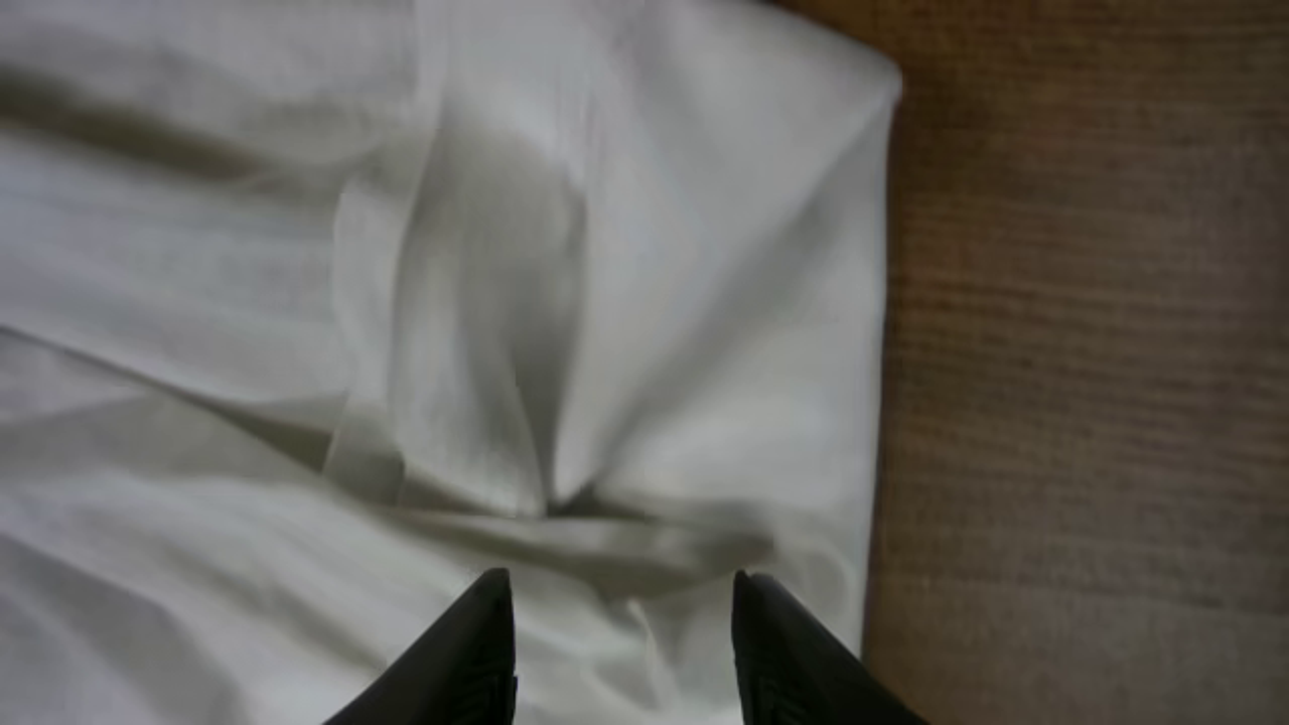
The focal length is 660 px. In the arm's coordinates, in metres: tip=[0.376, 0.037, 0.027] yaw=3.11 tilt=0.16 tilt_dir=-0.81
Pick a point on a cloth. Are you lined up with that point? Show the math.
Cloth: at (446, 268)
Spot straight below the gripper: (658, 486)
Offset right in the image ≈ -0.038 m
Offset up in the image ≈ 0.042 m
Image right, in the arm's axes = (cos(yaw), sin(yaw)) = (cos(3.11), sin(3.11)) = (-1.000, 0.032)
Image up, in the arm's axes = (-sin(yaw), cos(yaw)) = (-0.032, -1.000)
Move = offset right · image right + offset up · image up = -0.038 · (-1.000, 0.032) + 0.042 · (-0.032, -1.000) = (0.037, -0.043) m
Target = tip + move = (0.376, 0.037) + (0.037, -0.043) = (0.413, -0.006) m
Length of the move = √(0.037² + (-0.043)²) = 0.057 m
Lined up (within 0.02 m)? 0.057 ≥ 0.02, so no
